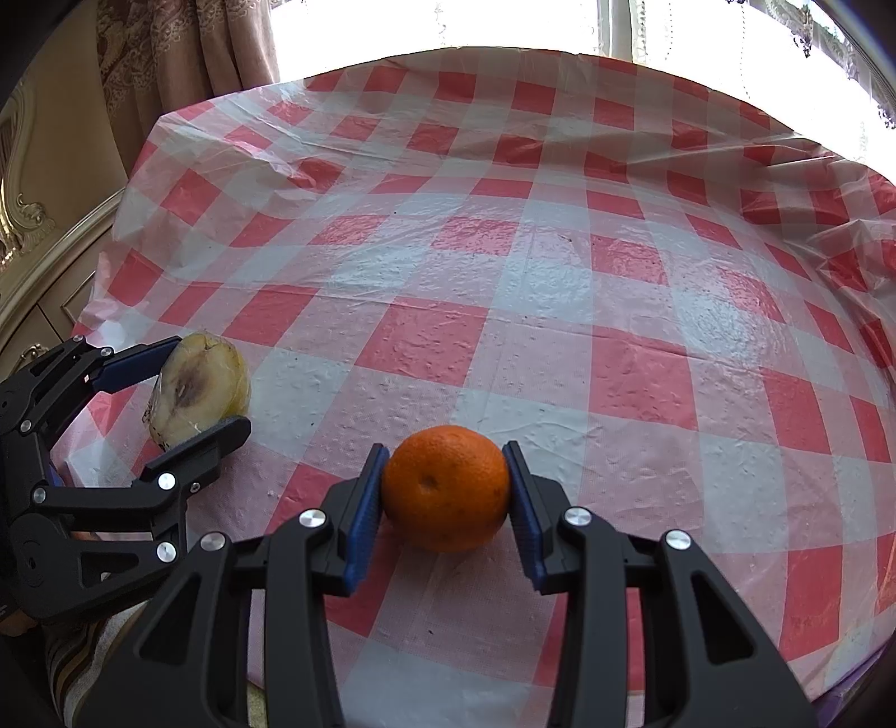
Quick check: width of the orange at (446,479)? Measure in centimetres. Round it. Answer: 4
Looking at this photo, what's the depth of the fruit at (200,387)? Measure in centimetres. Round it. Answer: 13
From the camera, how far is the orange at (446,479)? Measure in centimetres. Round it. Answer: 9
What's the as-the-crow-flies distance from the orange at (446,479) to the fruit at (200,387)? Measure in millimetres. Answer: 118
